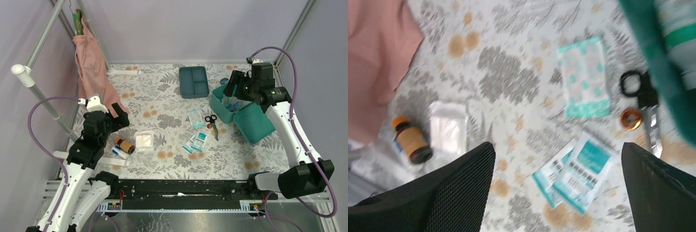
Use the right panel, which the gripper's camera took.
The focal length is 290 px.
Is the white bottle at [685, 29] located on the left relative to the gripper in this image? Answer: No.
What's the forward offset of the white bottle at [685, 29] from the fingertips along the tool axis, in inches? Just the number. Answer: 5.9
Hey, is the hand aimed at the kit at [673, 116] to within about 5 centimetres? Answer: No.
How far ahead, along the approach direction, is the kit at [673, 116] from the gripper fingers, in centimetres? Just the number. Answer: 4.6
